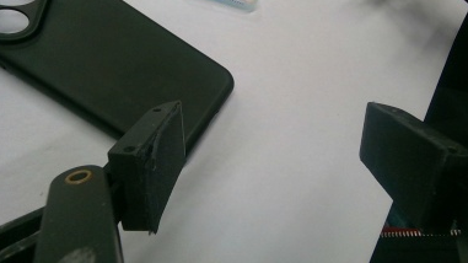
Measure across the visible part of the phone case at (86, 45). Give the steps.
Real size ~ 12.0 cm
Endpoints: (17, 6), (211, 117)
Size in the image = sqrt((211 - 17)**2 + (117 - 6)**2) = 224 px
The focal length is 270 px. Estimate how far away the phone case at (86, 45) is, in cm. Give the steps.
Depth = focal length * real size / size in the image = 270 * 12.0 / 224 = 14.5 cm
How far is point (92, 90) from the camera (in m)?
0.139
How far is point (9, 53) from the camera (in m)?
0.131
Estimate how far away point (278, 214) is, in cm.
15.6
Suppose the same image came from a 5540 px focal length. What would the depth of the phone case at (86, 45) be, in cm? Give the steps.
Depth = focal length * real size / size in the image = 5540 * 12.0 / 224 = 296.8 cm
